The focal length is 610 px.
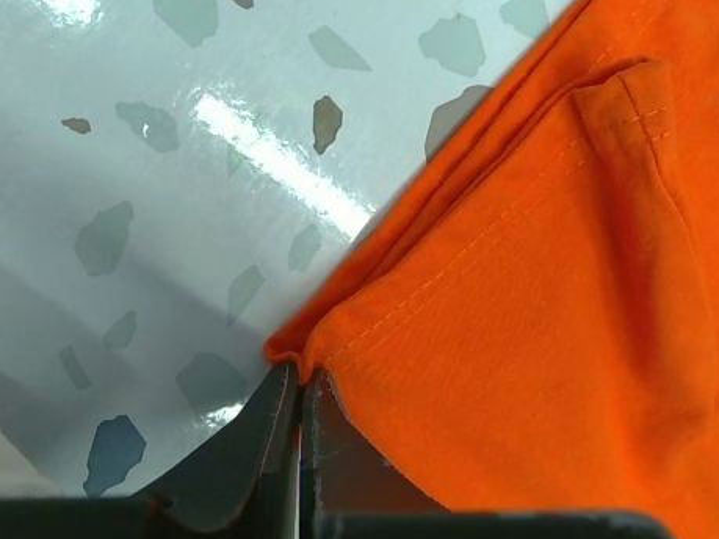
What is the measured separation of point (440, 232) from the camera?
0.510 feet

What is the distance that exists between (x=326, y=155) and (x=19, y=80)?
6.4 cm

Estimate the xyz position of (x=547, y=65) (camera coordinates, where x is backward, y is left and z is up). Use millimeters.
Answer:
(-154, -47, 51)

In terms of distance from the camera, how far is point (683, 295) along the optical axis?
0.591ft

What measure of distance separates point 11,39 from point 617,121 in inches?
5.53

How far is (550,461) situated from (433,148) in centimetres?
10.5

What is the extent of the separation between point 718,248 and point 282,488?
171mm

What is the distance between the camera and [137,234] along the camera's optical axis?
129 mm

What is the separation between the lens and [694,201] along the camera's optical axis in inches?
7.35

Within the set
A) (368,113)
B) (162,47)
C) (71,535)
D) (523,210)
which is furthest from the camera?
(523,210)

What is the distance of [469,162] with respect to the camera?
15.5 cm

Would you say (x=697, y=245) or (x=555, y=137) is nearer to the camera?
(x=555, y=137)

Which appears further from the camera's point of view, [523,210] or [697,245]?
[697,245]

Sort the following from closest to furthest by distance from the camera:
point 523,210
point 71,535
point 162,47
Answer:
1. point 71,535
2. point 162,47
3. point 523,210

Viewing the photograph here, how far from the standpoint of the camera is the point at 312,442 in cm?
9.6

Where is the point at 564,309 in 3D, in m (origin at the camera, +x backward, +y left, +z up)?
(-0.177, -0.059, -0.011)

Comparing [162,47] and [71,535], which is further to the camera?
[162,47]

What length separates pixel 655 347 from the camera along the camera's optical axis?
7.33 inches

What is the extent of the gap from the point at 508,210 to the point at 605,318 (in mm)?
50

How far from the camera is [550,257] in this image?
171 mm

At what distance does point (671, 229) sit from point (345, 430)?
0.391 ft

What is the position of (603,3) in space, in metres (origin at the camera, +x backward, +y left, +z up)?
(-0.155, -0.061, 0.066)

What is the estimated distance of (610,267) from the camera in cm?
17.8
